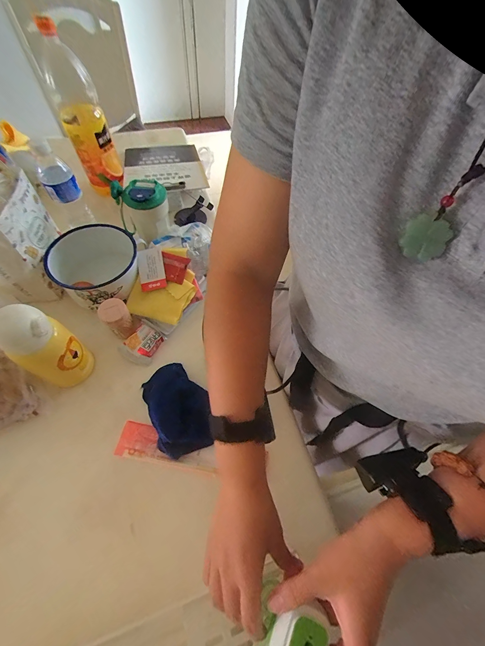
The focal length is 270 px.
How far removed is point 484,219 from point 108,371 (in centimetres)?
58.1

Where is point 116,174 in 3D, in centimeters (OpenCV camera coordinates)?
(-33.5, -39.5, 72.6)

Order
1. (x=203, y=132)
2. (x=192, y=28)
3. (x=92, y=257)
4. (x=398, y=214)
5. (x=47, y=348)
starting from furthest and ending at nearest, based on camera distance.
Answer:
1. (x=203, y=132)
2. (x=192, y=28)
3. (x=92, y=257)
4. (x=47, y=348)
5. (x=398, y=214)

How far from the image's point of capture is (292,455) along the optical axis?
48.8 centimetres

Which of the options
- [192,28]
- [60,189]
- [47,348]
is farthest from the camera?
[192,28]

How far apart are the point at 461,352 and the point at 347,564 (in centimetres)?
22.6

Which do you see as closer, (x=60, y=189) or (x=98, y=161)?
(x=60, y=189)

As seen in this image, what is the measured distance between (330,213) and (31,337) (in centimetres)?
41.6

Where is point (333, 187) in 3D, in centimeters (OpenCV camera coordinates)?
(5.6, -8.3, 16.8)

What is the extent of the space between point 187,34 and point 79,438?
2.215 meters

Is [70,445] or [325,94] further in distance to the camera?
[70,445]

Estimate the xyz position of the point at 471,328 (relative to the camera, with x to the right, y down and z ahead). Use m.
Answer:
(0.120, 0.003, 0.143)

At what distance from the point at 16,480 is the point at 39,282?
0.356 metres

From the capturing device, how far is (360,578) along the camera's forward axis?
24.2 centimetres

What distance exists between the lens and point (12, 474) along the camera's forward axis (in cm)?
44.9

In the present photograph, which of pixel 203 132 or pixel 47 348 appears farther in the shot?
pixel 203 132

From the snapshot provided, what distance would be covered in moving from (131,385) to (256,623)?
392 millimetres

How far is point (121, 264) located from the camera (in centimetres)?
74.9

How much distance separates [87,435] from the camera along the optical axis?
0.498 metres

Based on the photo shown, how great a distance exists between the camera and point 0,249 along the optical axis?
459 mm

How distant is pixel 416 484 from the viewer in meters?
0.284

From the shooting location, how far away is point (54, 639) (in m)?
0.340

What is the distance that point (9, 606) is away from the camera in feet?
1.198
